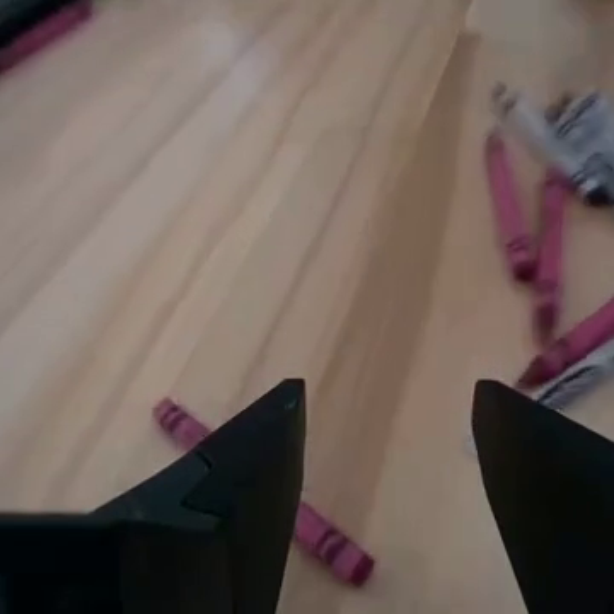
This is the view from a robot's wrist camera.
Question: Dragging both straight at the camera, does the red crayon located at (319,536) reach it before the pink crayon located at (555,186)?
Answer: yes

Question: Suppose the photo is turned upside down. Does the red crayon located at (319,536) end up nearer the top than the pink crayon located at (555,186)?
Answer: yes

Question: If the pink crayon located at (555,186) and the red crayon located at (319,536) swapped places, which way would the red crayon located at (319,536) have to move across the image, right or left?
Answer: right

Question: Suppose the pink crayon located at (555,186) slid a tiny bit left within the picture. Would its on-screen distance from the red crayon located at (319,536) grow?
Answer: no

